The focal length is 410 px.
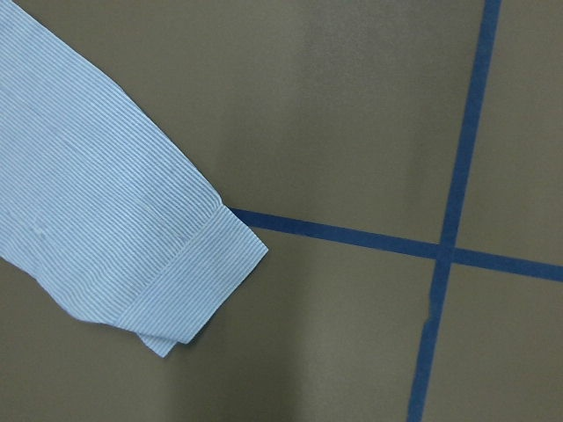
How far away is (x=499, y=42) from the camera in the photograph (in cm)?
25.6

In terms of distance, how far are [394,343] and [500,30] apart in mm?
211

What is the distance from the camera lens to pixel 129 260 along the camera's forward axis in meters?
0.28

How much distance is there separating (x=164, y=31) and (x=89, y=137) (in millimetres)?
89

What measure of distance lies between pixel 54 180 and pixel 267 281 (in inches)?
6.45

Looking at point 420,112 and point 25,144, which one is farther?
point 25,144

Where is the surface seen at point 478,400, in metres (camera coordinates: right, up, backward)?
(0.128, -0.125, -0.264)

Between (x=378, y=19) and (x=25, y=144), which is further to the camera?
(x=25, y=144)

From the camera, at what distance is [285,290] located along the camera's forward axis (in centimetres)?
27.2

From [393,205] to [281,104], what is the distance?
9.9 centimetres

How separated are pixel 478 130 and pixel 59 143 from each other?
280 mm

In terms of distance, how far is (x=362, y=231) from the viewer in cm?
26.6

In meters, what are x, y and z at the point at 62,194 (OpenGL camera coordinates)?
(-0.152, 0.010, -0.282)

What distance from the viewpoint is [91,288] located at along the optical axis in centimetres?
28.1

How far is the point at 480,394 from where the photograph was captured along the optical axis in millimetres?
264

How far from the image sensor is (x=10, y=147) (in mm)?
283

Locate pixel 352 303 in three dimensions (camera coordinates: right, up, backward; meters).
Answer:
(0.046, -0.062, -0.269)

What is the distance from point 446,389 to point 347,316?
0.08m

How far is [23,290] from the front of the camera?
0.29 metres

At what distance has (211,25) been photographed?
270 mm
